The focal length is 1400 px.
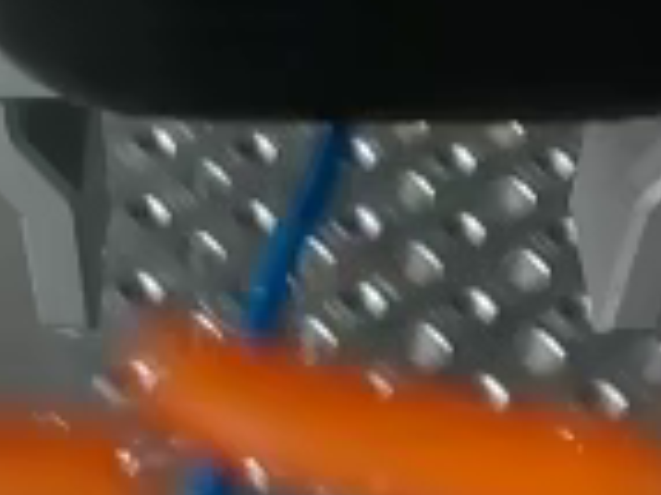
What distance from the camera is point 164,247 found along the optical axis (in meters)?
0.258

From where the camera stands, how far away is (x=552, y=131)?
291mm

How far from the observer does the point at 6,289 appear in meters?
0.247

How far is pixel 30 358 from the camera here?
237 mm

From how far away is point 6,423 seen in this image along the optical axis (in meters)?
0.227

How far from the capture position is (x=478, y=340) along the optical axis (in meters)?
0.249

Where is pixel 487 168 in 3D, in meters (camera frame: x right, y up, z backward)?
(0.031, 0.016, -0.282)

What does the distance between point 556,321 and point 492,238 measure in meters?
0.022

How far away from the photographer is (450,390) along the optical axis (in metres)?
0.240

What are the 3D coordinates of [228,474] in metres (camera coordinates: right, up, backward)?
(-0.016, -0.036, -0.224)

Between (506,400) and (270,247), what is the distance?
0.168ft

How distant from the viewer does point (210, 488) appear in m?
0.220

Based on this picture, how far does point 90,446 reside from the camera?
226 mm

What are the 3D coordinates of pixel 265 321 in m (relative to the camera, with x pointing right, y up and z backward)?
(-0.011, -0.013, -0.242)

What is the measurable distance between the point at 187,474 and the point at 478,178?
0.300ft
